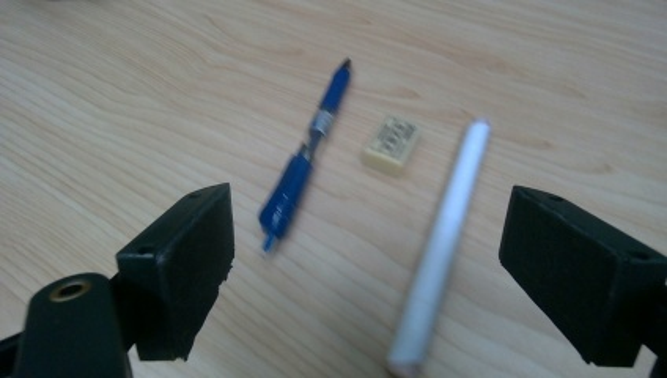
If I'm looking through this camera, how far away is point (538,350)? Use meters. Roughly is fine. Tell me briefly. In this image, the depth of point (538,350) is roughly 0.14 m.
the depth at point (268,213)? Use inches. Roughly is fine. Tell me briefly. The depth of point (268,213) is 6 in.
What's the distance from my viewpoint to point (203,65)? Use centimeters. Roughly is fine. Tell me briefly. Relative to the camera, point (203,65) sits at a depth of 24 cm.
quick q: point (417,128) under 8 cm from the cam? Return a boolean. false
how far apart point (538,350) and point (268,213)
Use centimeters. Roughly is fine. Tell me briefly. The real-world distance between point (538,350) and point (268,213) is approximately 13 cm.
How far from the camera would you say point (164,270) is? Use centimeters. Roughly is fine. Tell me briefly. Measured from the camera, point (164,270) is 6 cm away.
